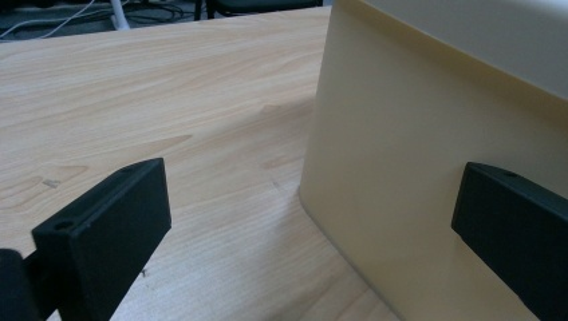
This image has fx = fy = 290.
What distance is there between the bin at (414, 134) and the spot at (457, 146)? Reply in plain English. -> It's about 1.4 cm.
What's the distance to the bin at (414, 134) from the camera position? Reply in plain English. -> It's about 10.1 cm away.
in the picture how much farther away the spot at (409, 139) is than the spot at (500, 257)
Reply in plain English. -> Around 2.9 cm, I think.
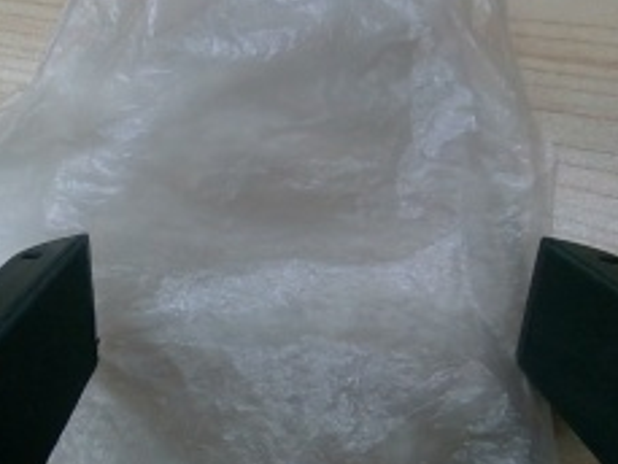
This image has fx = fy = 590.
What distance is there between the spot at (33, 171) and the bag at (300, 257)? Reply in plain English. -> It's about 5.8 cm.
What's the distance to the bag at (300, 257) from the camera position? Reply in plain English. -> It's about 11.1 cm away.
